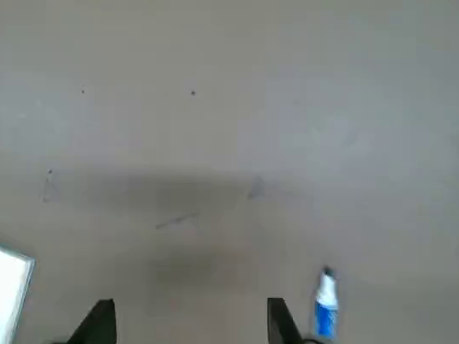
the blue-and-white marker forward offset from fingertips along the gripper's axis: 132 millimetres
gripper lateral delta to the blue-and-white marker: right: 109 millimetres
